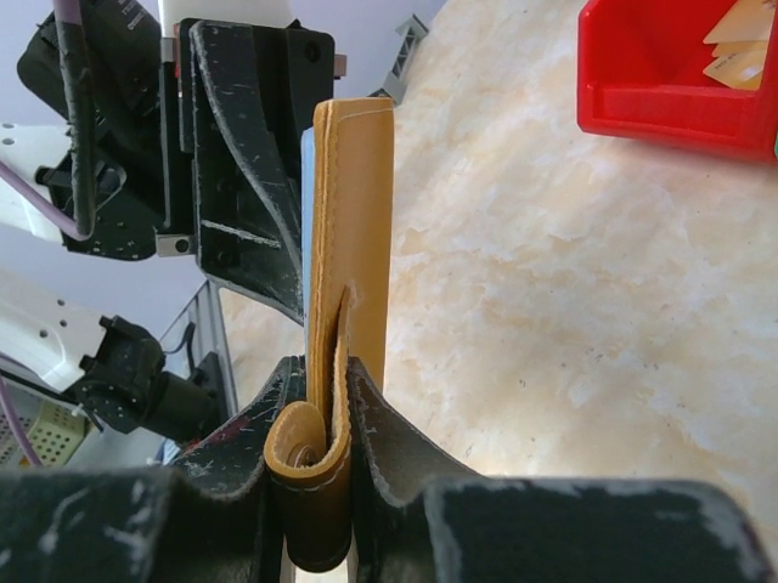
Right or left: which way to slide the gripper toward the red bin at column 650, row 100?
Answer: right
What depth does the camera see the red bin at, in meters?
Answer: approximately 0.275 metres
